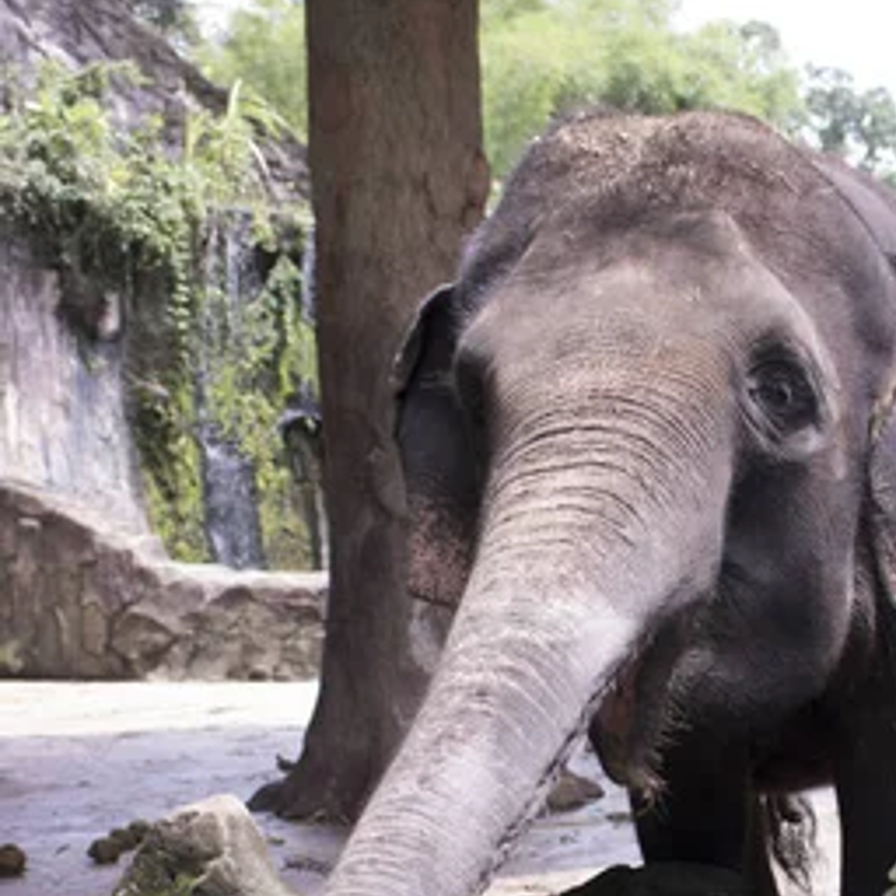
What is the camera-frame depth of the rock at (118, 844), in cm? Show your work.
Opposite edges: (88, 860), (149, 824)
Actual size across the line of sight ≈ 21.3 cm
Size in the image = sqrt((149 - 88)^2 + (860 - 824)^2) = 71 px
Focal length ≈ 2400 px
Depth = focal length * actual size / size in the image = 2400 * 21.3 / 71 = 720.0 cm
